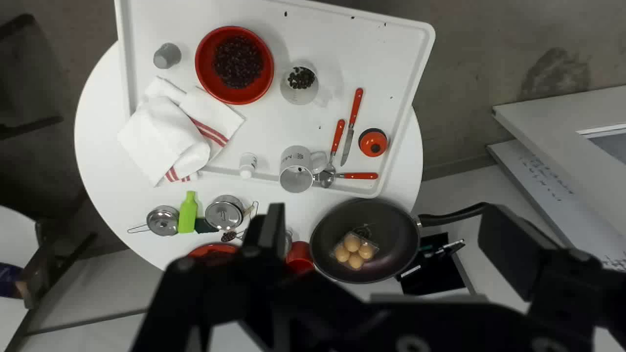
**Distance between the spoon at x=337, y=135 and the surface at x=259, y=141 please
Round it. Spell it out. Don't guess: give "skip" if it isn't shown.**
Nineteen centimetres

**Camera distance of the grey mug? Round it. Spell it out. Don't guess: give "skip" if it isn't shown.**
Eighty-five centimetres

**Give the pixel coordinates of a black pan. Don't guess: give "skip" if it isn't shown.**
x=398, y=227

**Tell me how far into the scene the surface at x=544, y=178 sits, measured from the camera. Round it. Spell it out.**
One hundred thirty-nine centimetres

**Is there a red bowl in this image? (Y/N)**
Y

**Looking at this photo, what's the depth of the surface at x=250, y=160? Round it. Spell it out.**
Ninety centimetres

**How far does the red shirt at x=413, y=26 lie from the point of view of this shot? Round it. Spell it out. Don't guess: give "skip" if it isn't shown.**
skip

